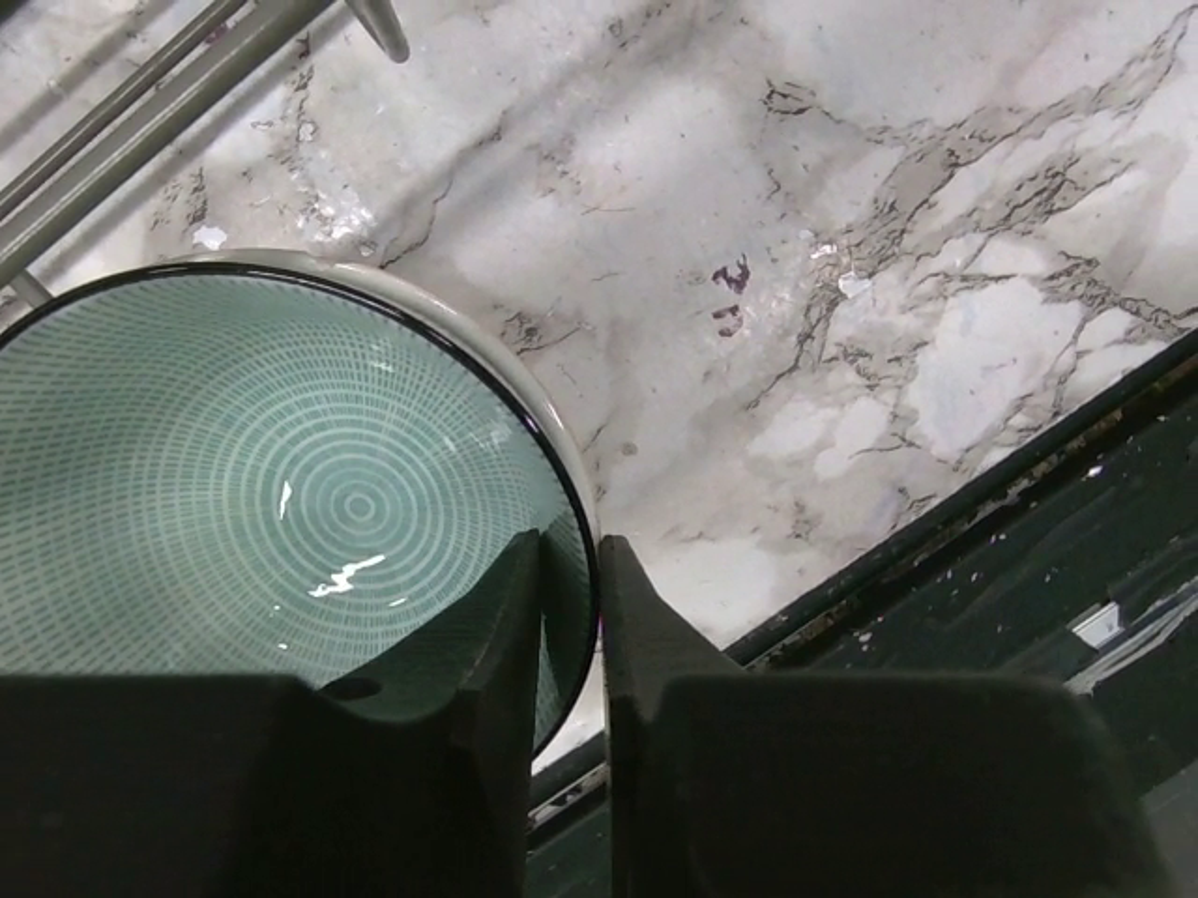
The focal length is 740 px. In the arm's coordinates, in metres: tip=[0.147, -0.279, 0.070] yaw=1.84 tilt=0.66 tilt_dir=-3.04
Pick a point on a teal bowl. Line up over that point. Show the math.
Teal bowl: at (259, 472)
Spot straight below the gripper: (571, 550)
Offset right in the picture ≈ -0.066 m
Offset up in the picture ≈ 0.013 m
Picture right, in the arm's axes = (cos(yaw), sin(yaw)) = (cos(1.84), sin(1.84)) = (-0.266, 0.964)
Picture up, in the arm's axes = (-sin(yaw), cos(yaw)) = (-0.964, -0.266)
Move = offset right × picture right + offset up × picture up = -0.066 × (-0.266, 0.964) + 0.013 × (-0.964, -0.266) = (0.005, -0.067) m
Target = tip + move = (0.147, -0.279) + (0.005, -0.067) = (0.152, -0.346) m
Distance to move = √(0.005² + (-0.067)²) = 0.067 m
Lined up to begin with (within 0.02 m)? 0.067 ≥ 0.02, so no
